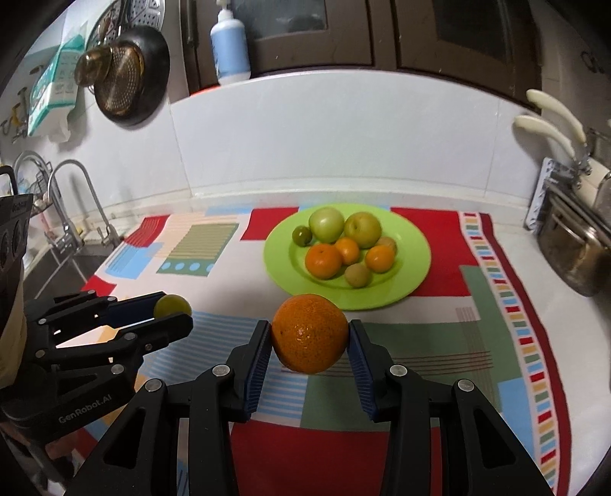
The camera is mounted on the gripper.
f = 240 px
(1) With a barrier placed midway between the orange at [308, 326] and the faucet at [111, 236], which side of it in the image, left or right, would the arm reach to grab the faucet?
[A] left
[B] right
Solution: A
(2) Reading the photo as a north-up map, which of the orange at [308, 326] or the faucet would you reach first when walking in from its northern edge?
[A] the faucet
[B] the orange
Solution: A
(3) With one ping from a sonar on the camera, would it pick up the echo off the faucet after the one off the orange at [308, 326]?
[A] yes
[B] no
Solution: A
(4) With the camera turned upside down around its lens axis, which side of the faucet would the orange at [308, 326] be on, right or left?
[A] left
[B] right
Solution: A
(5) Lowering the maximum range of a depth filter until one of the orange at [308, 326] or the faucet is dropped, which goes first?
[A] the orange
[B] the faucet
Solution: B
